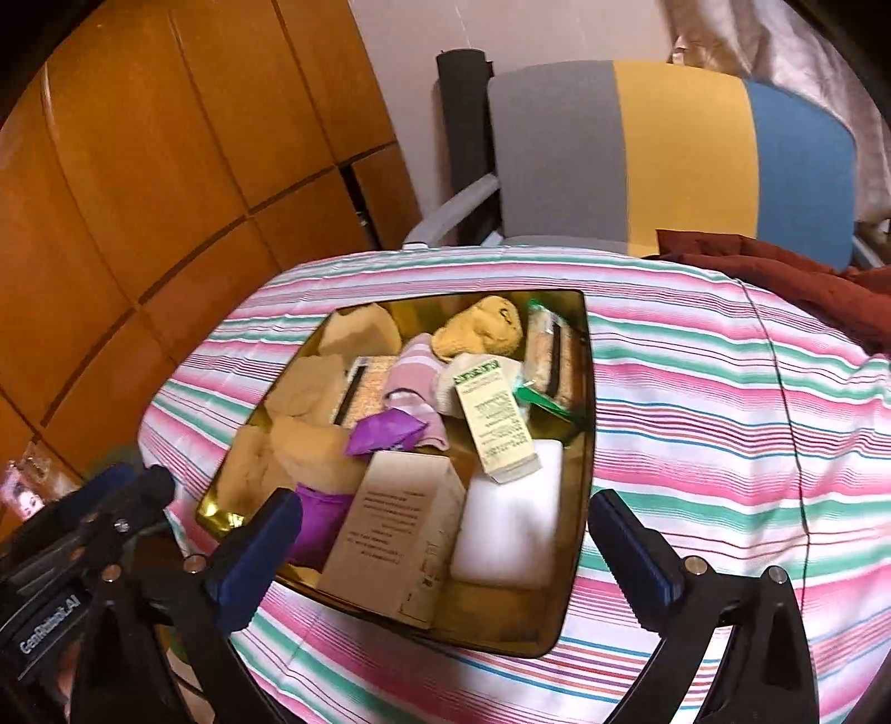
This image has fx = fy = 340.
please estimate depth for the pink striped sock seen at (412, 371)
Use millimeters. 270 mm
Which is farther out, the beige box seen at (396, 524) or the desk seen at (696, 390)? The desk
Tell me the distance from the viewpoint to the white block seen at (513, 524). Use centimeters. 18.2 cm
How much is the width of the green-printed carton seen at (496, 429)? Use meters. 0.029 m
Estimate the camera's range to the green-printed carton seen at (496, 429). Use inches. 7.4 in
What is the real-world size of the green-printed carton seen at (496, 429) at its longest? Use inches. 2.9 in
